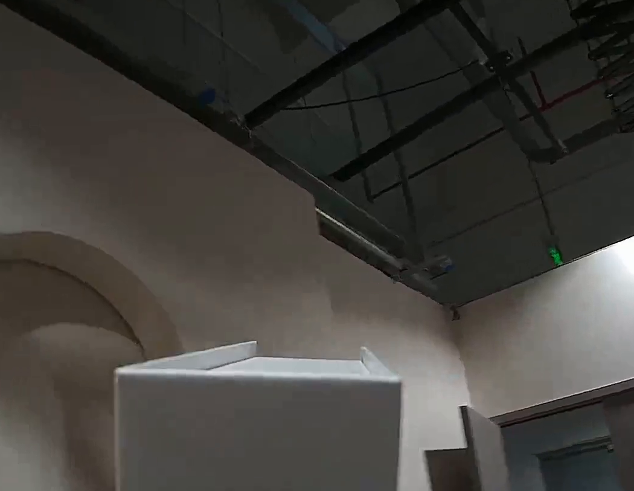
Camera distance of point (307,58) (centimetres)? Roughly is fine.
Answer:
It's about 472 cm away.
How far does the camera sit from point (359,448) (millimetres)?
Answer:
Roughly 107 mm.
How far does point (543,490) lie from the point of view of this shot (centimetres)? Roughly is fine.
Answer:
538 cm from the camera.
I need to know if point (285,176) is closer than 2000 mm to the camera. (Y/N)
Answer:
N
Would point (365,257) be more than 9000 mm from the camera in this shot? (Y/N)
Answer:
N
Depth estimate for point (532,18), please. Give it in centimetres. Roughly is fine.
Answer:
553 cm from the camera.
